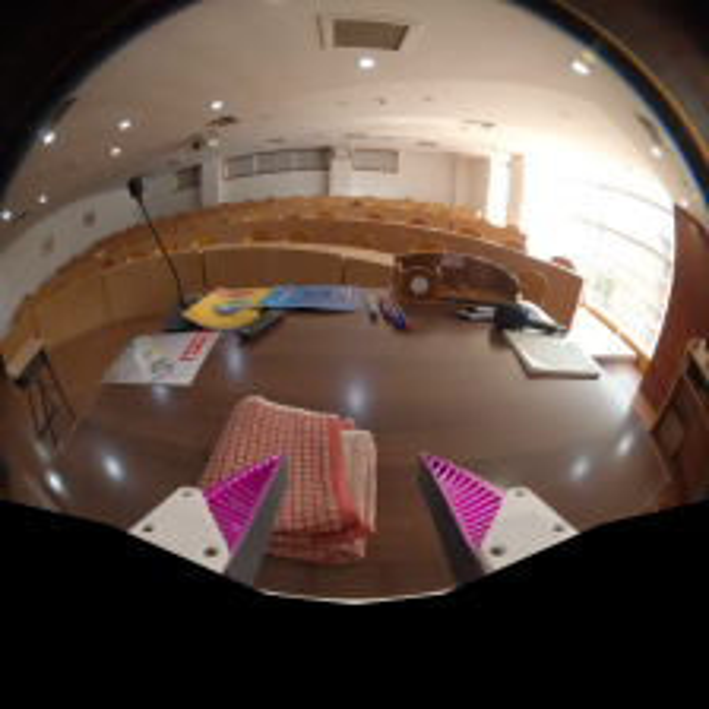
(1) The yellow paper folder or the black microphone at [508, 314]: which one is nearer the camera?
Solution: black microphone
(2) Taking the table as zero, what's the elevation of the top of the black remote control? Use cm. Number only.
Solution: 1.8
